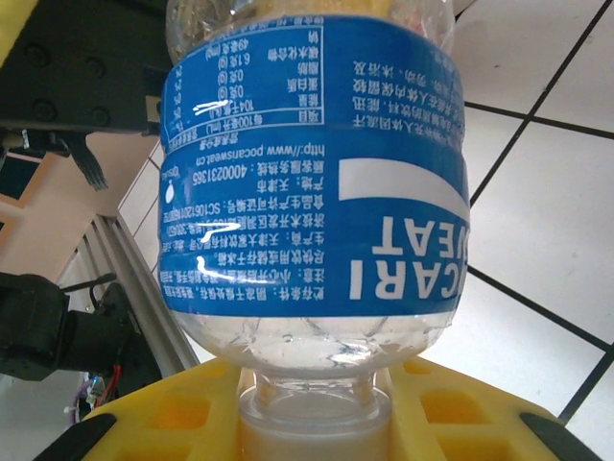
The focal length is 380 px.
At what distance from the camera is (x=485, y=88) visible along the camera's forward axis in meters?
0.261

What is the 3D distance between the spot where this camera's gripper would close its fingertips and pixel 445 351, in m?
0.150

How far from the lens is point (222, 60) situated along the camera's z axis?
0.204 feet

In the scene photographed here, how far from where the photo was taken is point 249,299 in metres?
0.060

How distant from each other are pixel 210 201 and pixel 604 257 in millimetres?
204

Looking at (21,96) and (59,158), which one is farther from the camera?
(59,158)

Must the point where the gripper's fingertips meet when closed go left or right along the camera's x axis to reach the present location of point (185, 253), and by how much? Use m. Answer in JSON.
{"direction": "left", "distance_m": 0.023}

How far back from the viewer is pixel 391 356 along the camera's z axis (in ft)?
0.214

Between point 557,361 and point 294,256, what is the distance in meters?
0.185

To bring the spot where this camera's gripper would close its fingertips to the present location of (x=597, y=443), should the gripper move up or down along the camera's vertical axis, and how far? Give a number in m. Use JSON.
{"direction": "down", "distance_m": 0.056}

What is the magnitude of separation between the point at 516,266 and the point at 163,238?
199mm

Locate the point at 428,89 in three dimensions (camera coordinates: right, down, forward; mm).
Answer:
(21, -25, 66)

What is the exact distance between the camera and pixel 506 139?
0.239 m

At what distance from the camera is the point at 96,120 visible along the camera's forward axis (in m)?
0.126

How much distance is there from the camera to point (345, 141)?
0.196 ft

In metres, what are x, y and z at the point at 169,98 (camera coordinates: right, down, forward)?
(-0.026, -0.026, 0.071)

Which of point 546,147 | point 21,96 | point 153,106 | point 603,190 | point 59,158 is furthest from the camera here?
point 59,158

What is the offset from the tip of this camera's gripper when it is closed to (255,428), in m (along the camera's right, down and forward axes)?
(-0.011, -0.002, -0.031)

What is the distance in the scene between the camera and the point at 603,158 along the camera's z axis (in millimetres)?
200

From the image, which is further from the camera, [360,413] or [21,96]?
[21,96]

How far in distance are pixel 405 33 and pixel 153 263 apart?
18.28 inches

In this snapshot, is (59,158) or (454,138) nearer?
(454,138)

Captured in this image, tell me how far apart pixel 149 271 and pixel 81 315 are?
3.68 inches

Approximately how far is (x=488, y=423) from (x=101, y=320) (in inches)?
17.56

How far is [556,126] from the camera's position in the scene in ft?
0.728

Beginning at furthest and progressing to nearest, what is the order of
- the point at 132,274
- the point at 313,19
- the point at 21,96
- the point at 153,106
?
the point at 132,274 > the point at 153,106 > the point at 21,96 > the point at 313,19

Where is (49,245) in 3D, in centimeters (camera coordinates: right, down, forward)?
(-44.4, 1.9, 64.7)
